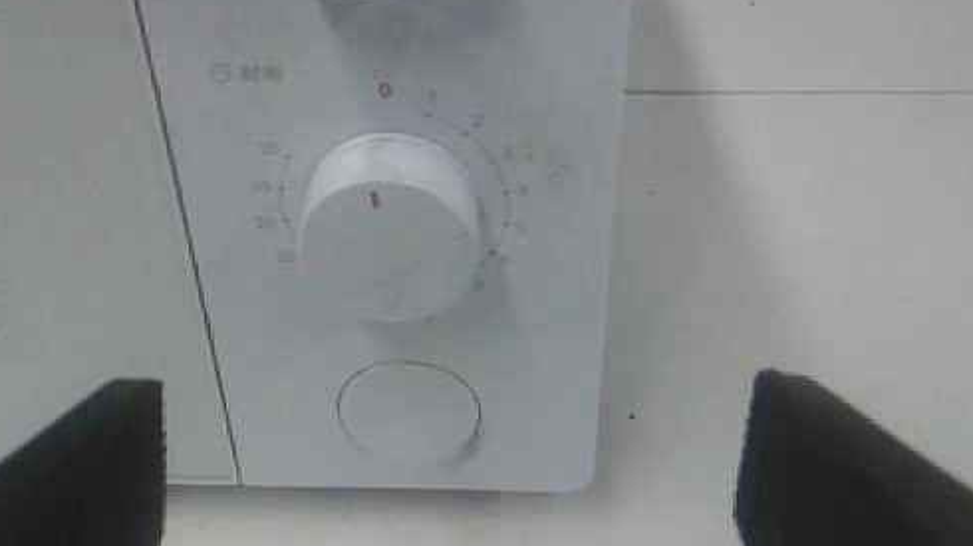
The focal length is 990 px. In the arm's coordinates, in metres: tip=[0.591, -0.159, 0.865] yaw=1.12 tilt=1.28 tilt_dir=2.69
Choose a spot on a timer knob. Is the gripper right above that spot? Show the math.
Timer knob: at (396, 231)
Spot straight below the gripper: below the image
Gap right in the image ≈ -0.010 m
Gap up in the image ≈ 0.073 m
Image right, in the arm's axes = (cos(yaw), sin(yaw)) = (cos(1.12), sin(1.12)) = (0.436, 0.900)
Image up, in the arm's axes = (-sin(yaw), cos(yaw)) = (-0.900, 0.436)
Move = gap right * image right + gap up * image up = -0.010 * (0.436, 0.900) + 0.073 * (-0.900, 0.436) = (-0.070, 0.023) m
New position = tip + move = (0.591, -0.159) + (-0.070, 0.023) = (0.521, -0.136) m
Length of the move = sqrt((-0.070)^2 + 0.023^2) = 0.074 m
Lined up (within 0.02 m)? 0.074 >= 0.02, so no
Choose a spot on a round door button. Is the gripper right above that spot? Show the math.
Round door button: at (408, 413)
Spot straight below the gripper: below the image
Gap right in the image ≈ -0.009 m
Gap up in the image ≈ 0.086 m
Image right, in the arm's axes = (cos(yaw), sin(yaw)) = (cos(1.12), sin(1.12)) = (0.436, 0.900)
Image up, in the arm's axes = (-sin(yaw), cos(yaw)) = (-0.900, 0.436)
Move = gap right * image right + gap up * image up = -0.009 * (0.436, 0.900) + 0.086 * (-0.900, 0.436) = (-0.081, 0.029) m
New position = tip + move = (0.591, -0.159) + (-0.081, 0.029) = (0.510, -0.130) m
Length of the move = sqrt((-0.081)^2 + 0.029^2) = 0.086 m
Lined up (within 0.02 m)? 0.086 >= 0.02, so no
